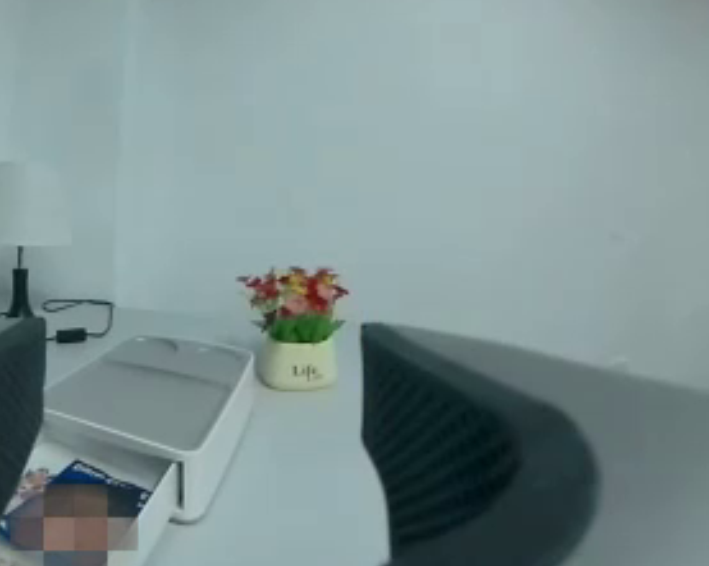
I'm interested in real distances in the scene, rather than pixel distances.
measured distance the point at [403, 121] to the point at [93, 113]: 0.947 m.
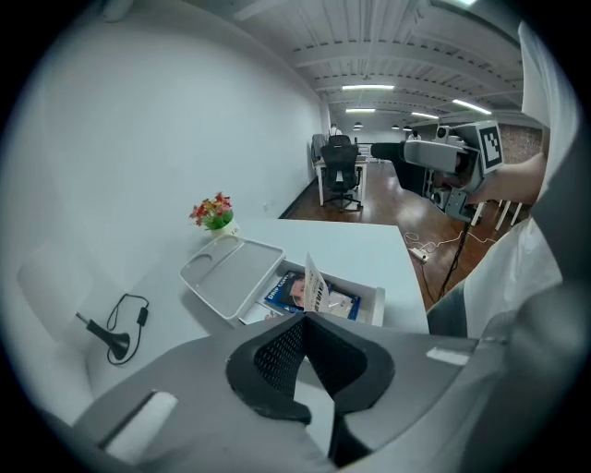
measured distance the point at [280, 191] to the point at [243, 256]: 1.906 m.
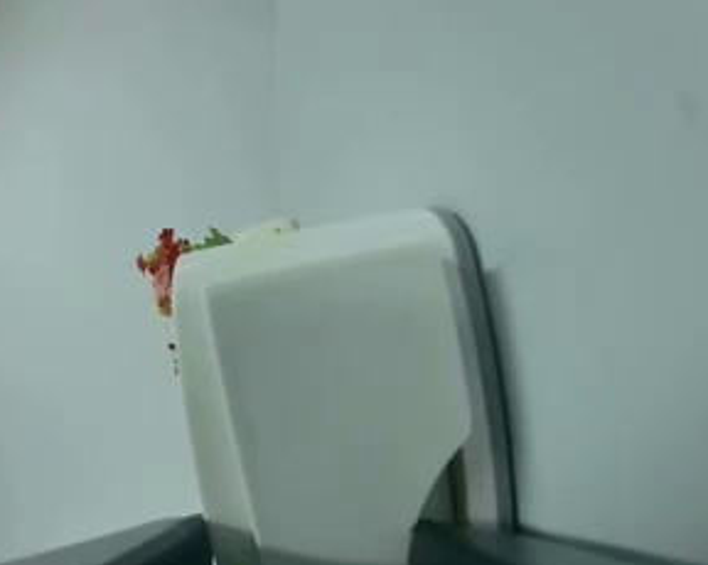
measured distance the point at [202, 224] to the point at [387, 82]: 0.977 m.
